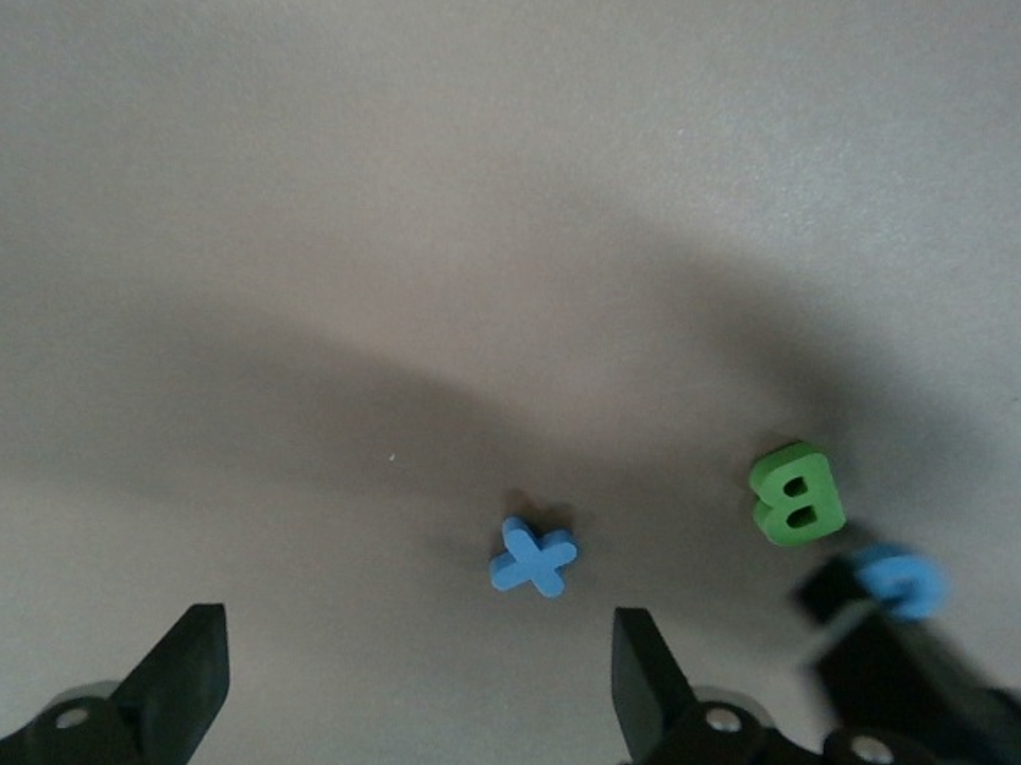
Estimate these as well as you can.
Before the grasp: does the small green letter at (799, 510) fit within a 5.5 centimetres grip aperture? Yes
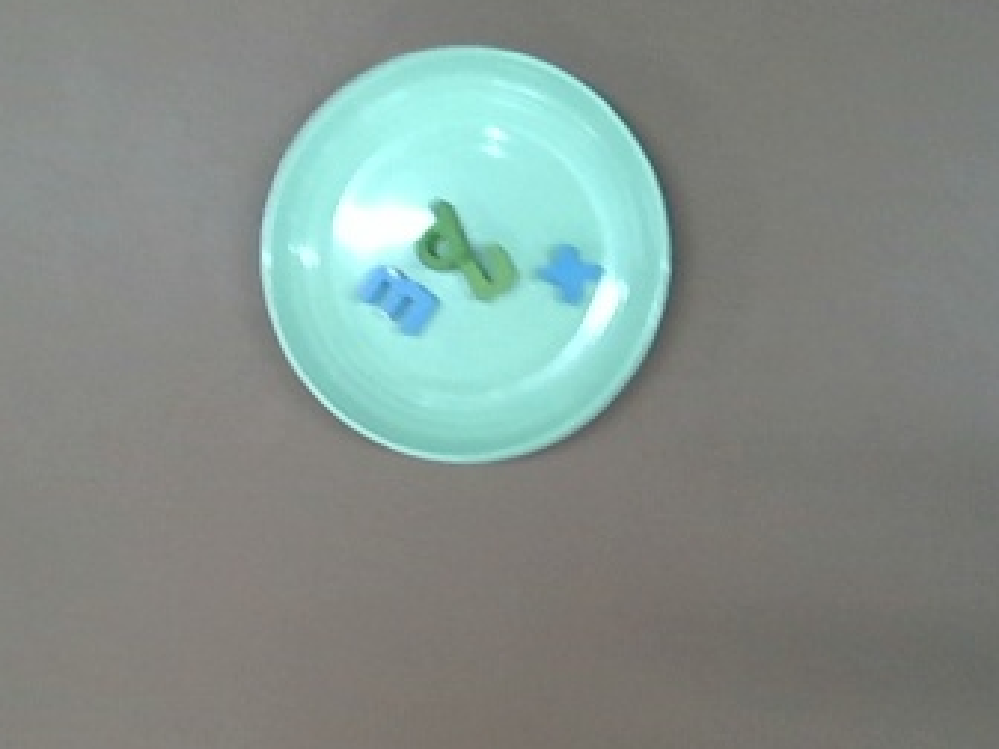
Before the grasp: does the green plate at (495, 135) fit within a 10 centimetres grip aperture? No
